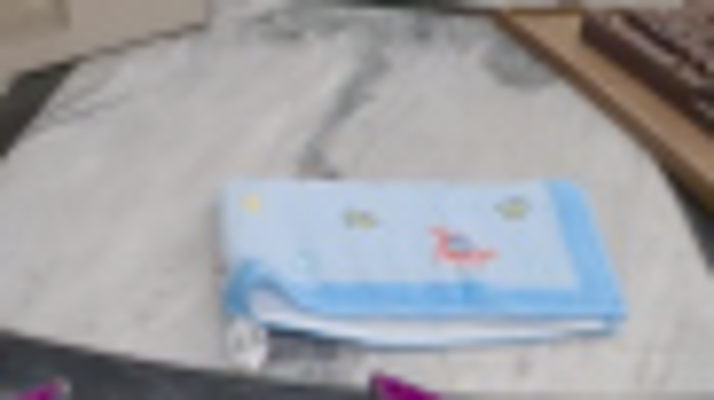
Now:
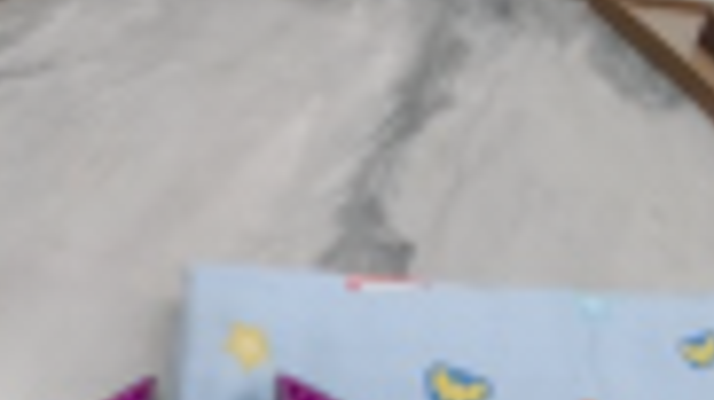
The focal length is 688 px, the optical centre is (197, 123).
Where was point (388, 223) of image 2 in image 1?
[327, 162]
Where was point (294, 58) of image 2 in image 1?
[274, 82]
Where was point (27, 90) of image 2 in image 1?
[116, 113]
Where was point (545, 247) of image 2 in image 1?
[424, 168]
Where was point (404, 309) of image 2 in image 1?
[327, 192]
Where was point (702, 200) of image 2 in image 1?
[551, 139]
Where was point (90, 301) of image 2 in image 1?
[170, 206]
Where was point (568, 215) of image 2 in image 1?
[443, 152]
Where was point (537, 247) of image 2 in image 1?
[418, 169]
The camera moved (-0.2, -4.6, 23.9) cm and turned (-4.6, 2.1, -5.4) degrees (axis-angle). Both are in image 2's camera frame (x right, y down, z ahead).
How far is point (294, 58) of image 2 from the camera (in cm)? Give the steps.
In image 1: (274, 82)
Lens distortion: small
With the camera's turn undone = (274, 82) rotated by (4.6, -2.1, 5.4) degrees = (255, 33)
Shift in x = 255 - 294 = -39 px
Pixels from centre = 255 - 197 = 58 px
Depth = (focal length × move right - pixels from centre × move ahead) / shift = (688 × (-0.2) - 58 × 23.9) / (-39) = (-137.6 - 1386.2) / (-39) = -1523.8 / (-39) = 39.1 cm
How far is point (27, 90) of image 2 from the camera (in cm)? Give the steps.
In image 1: (116, 113)
Lens distortion: small
With the camera's turn undone = (116, 113) rotated by (4.6, -2.1, 5.4) degrees = (94, 49)
Shift in x = 94 - 27 = 67 px
Pixels from centre = 94 - 197 = -103 px
Depth = (focal length × move right - pixels from centre × move ahead) / shift = (688 × (-0.2) - (-103) × 23.9) / 67 = (-137.6 - (-2461.7)) / 67 = 2324.1 / 67 = 34.7 cm
